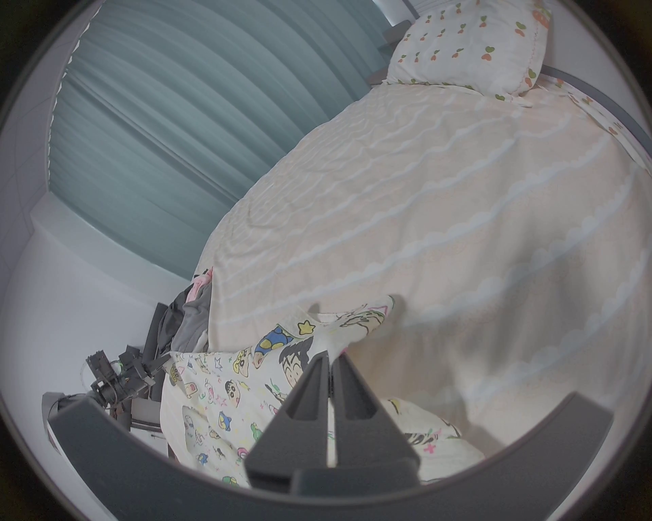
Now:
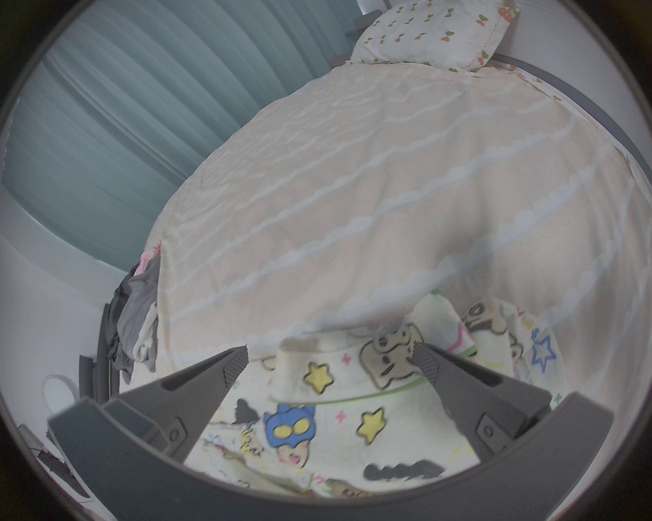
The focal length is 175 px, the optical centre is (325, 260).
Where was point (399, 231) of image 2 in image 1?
[414, 351]
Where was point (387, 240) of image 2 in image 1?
[401, 357]
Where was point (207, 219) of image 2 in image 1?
[253, 264]
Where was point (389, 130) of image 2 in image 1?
[428, 202]
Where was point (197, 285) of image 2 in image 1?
[243, 331]
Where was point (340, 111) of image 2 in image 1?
[378, 159]
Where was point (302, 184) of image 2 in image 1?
[336, 260]
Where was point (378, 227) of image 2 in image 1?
[397, 340]
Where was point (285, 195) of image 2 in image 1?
[319, 268]
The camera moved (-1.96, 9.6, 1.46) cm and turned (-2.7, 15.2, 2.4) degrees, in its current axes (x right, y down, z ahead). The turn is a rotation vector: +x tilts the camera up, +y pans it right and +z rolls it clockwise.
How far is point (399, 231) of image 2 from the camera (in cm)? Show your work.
Match in image 1: (414, 351)
Lens distortion: too large to triangulate
Depth by eye ≈ 14.2 cm
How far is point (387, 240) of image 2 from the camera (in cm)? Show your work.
Match in image 1: (401, 357)
Lens distortion: too large to triangulate
Depth by eye ≈ 14.4 cm
